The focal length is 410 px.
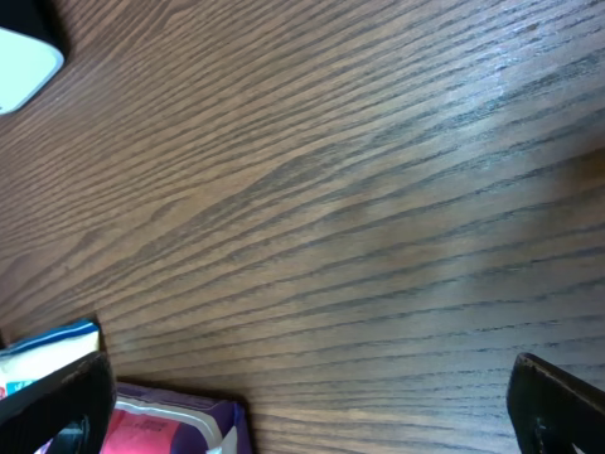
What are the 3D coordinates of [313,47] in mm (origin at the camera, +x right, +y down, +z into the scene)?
(4, -71, 161)

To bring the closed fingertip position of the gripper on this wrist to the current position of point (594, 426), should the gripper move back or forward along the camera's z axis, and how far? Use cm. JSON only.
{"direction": "back", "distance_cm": 2.8}

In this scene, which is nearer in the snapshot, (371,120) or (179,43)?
(371,120)

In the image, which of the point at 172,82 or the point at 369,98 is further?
the point at 172,82

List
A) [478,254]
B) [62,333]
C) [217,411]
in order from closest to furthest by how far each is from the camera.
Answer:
[478,254], [217,411], [62,333]

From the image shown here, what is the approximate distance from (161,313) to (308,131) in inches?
5.70

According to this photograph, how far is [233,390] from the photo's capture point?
228 mm

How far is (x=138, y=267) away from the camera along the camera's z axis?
245 millimetres

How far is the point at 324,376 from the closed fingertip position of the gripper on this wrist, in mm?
107

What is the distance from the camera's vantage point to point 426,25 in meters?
0.139

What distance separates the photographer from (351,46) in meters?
0.153

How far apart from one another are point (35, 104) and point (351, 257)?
22.6cm

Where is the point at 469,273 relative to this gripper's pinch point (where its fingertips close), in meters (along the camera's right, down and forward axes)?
(0.061, -0.017, 0.056)

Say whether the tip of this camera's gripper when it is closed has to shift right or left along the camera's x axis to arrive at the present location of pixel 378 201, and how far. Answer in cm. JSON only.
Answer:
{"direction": "right", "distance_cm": 2.9}

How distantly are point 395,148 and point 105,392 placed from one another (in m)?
0.121

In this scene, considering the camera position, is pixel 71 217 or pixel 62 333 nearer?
pixel 71 217

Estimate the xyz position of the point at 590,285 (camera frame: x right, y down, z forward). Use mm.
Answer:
(95, 19, 132)

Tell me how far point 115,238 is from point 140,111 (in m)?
0.081

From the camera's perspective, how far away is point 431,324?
16.2cm

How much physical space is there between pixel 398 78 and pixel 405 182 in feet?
0.124

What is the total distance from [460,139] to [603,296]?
70 mm

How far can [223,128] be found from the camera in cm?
19.1

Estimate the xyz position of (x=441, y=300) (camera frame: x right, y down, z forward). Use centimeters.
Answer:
(5.4, 2.9, 15.8)

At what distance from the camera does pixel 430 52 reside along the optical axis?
14.0 cm

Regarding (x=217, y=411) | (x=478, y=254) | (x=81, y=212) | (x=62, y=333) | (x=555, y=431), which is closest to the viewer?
(x=555, y=431)

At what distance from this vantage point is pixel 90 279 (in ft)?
0.894

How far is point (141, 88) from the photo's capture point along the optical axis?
0.211m
